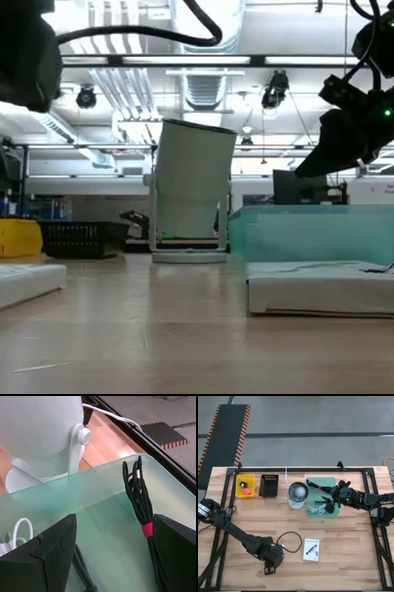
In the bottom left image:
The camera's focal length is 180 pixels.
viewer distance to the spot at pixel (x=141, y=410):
92 in
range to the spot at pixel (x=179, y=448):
75 in
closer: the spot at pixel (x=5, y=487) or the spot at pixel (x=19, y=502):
the spot at pixel (x=19, y=502)
